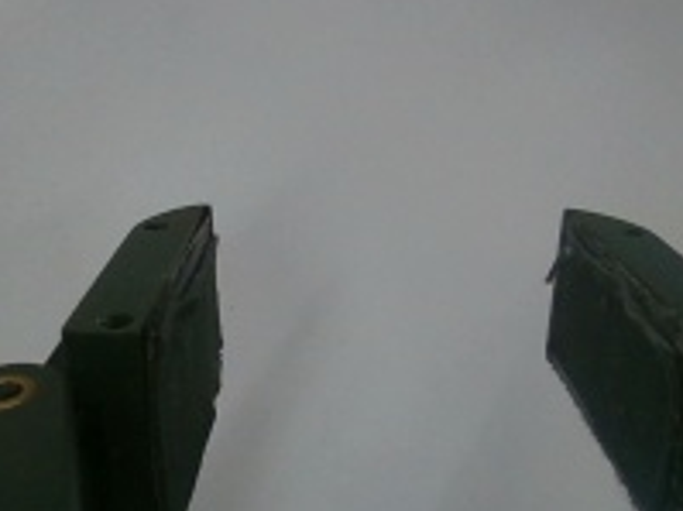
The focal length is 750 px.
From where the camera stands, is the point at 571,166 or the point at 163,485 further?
the point at 571,166

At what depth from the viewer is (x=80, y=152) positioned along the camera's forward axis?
6.75 inches

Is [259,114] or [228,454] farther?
[259,114]

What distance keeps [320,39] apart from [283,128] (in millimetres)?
31

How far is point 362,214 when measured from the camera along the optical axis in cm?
18.2

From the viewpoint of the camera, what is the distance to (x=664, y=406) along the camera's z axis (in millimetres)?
79

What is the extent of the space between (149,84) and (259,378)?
78mm

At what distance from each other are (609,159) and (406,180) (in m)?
0.062

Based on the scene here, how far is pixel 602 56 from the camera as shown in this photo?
225mm

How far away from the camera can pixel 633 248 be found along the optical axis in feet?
0.313

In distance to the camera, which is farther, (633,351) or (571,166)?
(571,166)

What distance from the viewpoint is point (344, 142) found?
190 mm

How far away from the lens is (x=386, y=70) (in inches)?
7.98

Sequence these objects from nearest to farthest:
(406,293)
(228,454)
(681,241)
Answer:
(228,454), (406,293), (681,241)

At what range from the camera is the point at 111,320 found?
7.9cm

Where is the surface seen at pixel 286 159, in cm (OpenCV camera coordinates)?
(-1.4, -2.3, 18.4)

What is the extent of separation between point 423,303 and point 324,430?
3.9 cm

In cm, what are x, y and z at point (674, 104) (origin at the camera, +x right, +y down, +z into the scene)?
(9.9, -4.5, 22.4)

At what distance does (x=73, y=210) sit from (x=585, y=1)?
166 mm

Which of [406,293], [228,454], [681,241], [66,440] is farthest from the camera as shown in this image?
[681,241]

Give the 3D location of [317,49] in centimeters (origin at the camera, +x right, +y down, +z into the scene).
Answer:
(-0.6, -5.5, 20.0)

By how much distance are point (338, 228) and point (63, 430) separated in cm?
11.6

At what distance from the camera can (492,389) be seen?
0.172 metres
